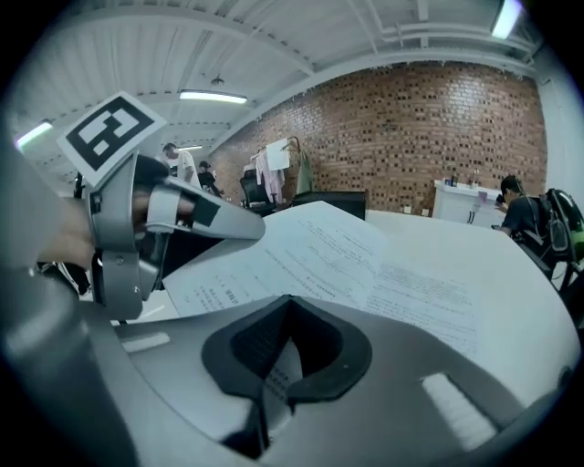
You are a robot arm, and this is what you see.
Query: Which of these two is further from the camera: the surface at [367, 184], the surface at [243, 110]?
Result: The surface at [243, 110]
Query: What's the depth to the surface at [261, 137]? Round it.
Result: 2.8 meters
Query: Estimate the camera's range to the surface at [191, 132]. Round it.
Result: 3.3 meters
